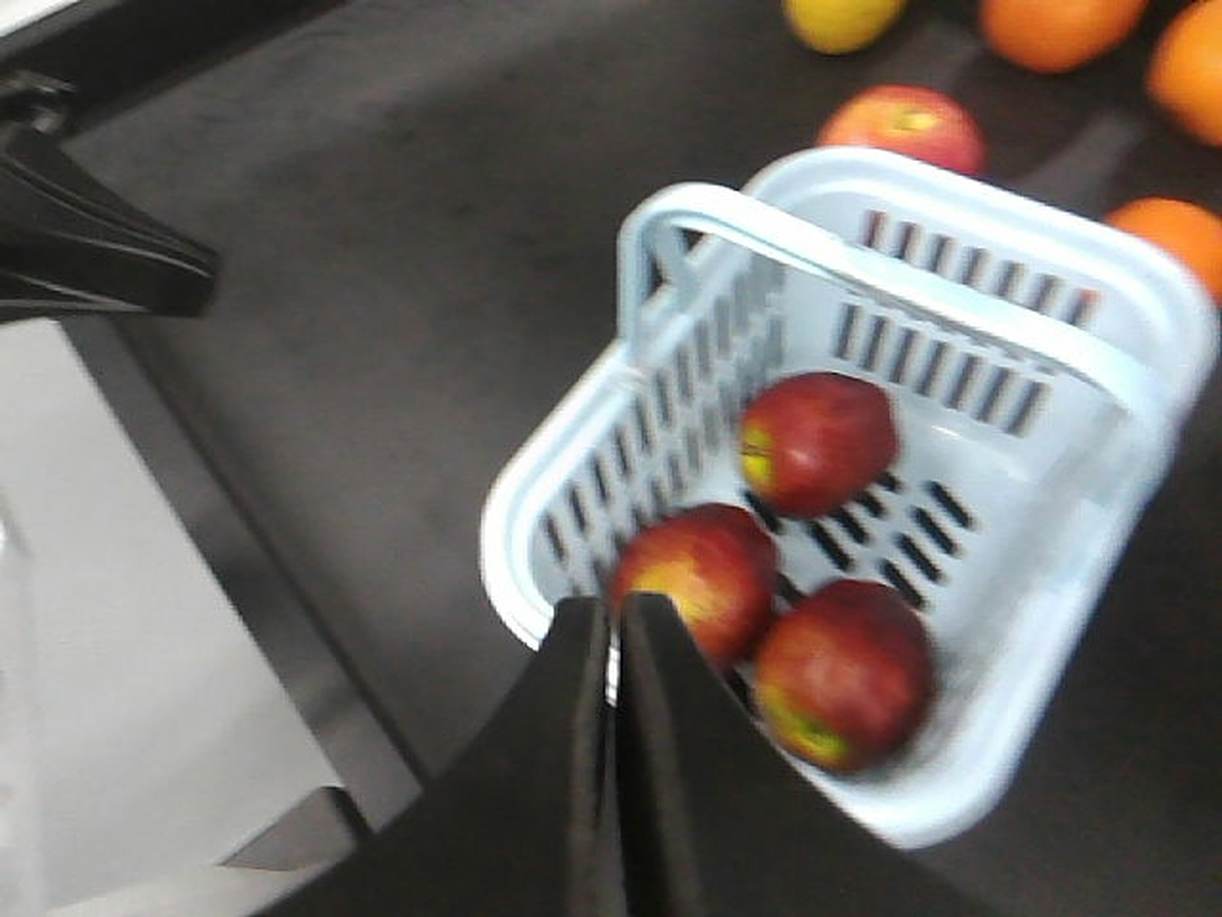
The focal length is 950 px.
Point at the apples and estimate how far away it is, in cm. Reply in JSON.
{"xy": [816, 440], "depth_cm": 44.8}
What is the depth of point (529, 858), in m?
0.065
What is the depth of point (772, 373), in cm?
51.2
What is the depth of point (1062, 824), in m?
0.419
